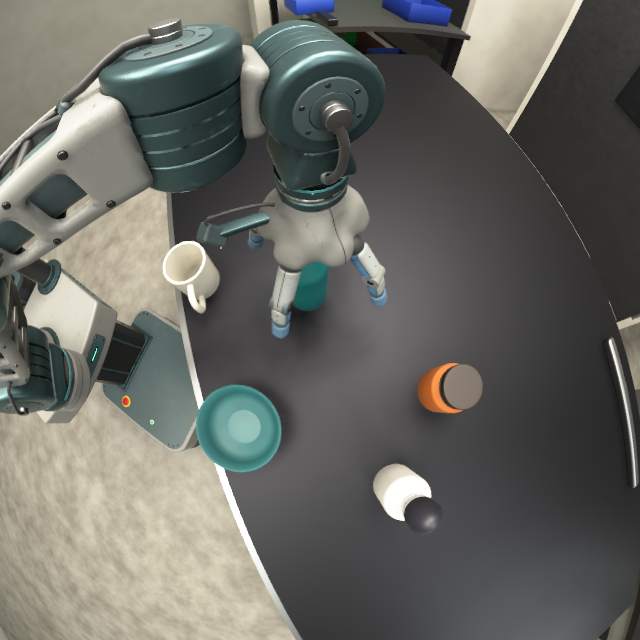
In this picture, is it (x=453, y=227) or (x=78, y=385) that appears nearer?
(x=78, y=385)

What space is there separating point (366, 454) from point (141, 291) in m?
1.484

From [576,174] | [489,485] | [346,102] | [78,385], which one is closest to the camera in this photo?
[346,102]

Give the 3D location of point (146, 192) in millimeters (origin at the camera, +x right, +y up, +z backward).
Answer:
(-1147, 843, -1601)

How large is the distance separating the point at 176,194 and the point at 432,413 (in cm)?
67.6

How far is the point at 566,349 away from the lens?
1.552 ft

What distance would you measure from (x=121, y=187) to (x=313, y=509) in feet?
1.573

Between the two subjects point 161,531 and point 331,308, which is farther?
point 161,531

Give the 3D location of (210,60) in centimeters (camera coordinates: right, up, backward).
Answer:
(-4.4, 10.5, -8.1)

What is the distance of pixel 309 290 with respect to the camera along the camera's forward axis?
1.315ft

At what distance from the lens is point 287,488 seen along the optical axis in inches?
16.41

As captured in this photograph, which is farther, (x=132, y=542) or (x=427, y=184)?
(x=132, y=542)

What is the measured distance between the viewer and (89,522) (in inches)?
41.39

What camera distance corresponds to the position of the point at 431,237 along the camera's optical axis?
53.4 cm

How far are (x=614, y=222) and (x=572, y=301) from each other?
1.326 metres

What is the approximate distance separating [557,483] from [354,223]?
0.633m

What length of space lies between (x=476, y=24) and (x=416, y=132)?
1.729 meters

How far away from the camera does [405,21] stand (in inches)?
35.46

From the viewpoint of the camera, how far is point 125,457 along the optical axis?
1.178m

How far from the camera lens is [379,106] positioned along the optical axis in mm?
132

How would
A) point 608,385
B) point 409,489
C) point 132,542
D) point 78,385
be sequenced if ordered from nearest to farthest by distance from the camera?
point 409,489
point 78,385
point 608,385
point 132,542

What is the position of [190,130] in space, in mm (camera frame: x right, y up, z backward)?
(-59, 86, -107)

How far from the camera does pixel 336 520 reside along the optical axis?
15.82 inches
